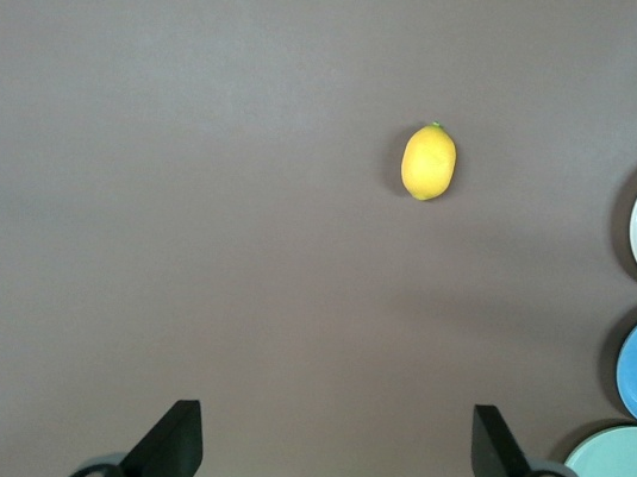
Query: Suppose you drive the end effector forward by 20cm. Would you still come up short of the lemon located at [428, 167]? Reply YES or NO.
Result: YES.
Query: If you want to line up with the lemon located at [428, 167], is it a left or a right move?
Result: Right.
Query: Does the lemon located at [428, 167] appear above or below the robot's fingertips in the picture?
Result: Above.
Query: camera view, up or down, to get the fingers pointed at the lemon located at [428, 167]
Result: Up.
